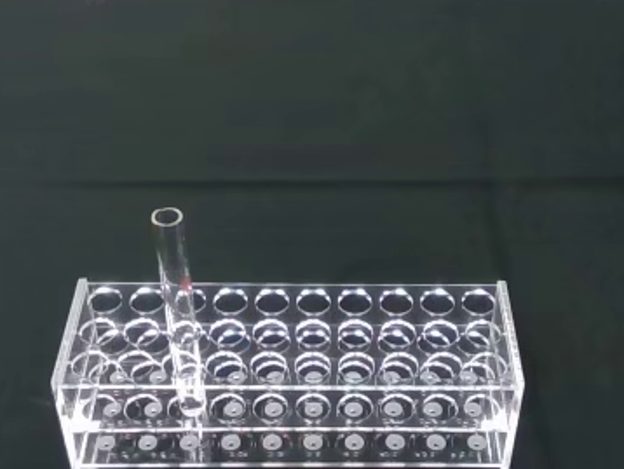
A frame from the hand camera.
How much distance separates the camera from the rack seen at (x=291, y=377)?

0.597 m.

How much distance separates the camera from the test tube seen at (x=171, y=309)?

0.580 m.

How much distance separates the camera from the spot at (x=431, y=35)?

0.977 m.

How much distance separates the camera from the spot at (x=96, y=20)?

0.997 m.

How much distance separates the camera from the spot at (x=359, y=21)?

0.997 m.

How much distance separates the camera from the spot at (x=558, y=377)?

0.660 m.

